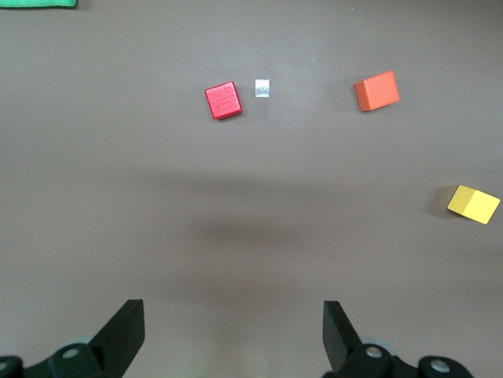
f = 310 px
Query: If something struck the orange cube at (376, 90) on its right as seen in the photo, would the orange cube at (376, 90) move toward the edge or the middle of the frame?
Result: the middle
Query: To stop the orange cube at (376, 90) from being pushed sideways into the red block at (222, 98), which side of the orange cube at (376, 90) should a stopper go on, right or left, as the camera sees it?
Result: left
